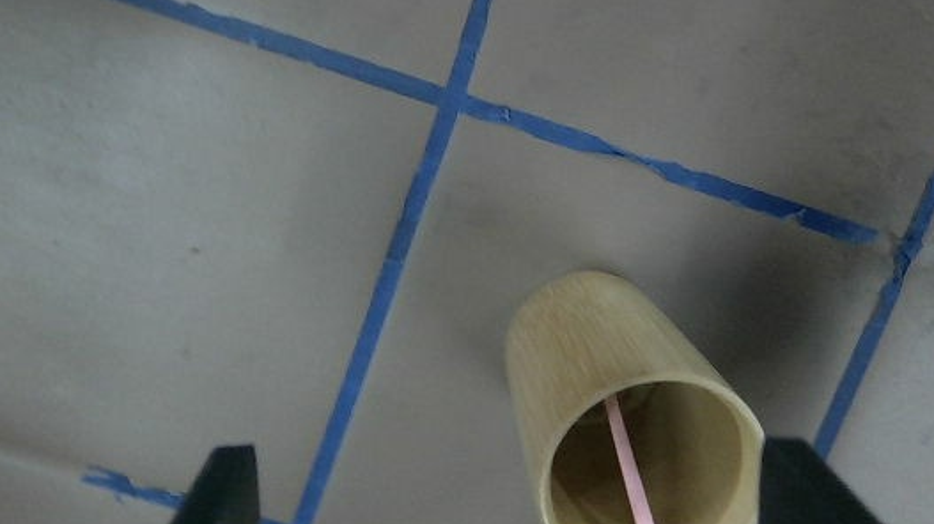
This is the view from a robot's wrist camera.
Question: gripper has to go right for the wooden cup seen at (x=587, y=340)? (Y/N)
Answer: Y

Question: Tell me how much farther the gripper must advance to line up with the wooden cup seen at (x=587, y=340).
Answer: 6.2 in

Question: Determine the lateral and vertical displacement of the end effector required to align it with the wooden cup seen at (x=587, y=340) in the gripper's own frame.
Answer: right: 1.7 in and down: 1.0 in

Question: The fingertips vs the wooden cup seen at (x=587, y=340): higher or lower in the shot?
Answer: lower

